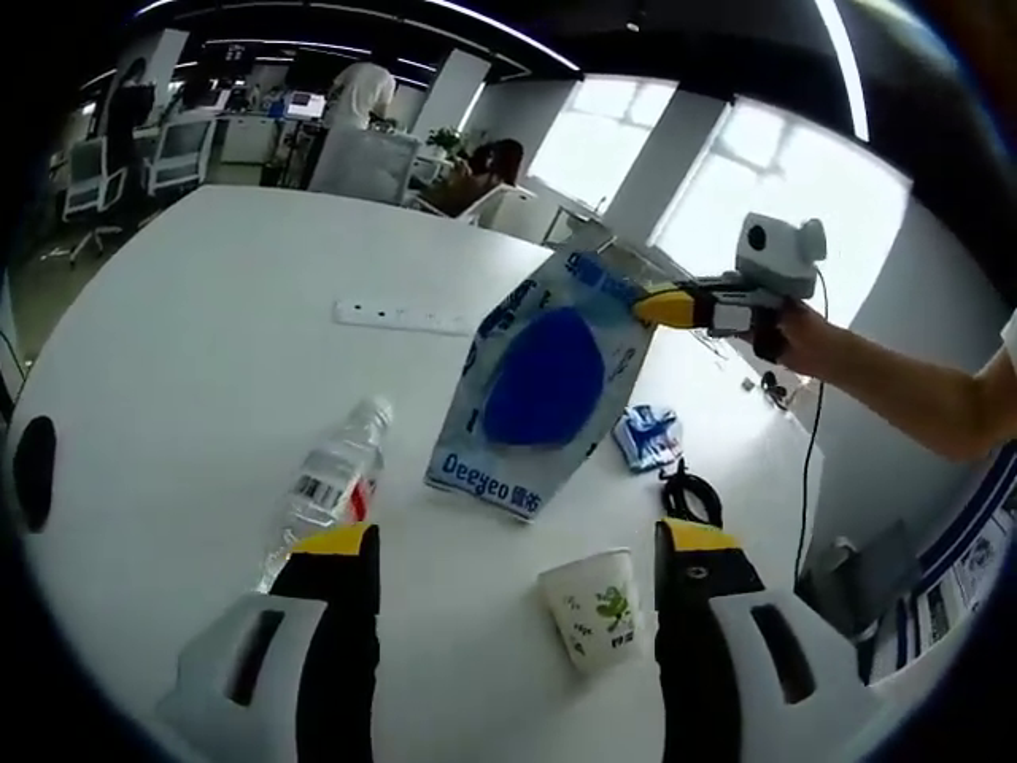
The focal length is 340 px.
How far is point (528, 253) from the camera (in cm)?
96.3
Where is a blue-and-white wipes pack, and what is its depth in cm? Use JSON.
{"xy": [556, 356], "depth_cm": 25.2}
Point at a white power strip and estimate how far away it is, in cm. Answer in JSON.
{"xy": [347, 310], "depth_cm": 37.5}
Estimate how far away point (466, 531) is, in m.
0.24
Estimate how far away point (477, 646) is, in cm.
17.0
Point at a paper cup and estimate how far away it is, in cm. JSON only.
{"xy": [591, 595], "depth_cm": 18.1}
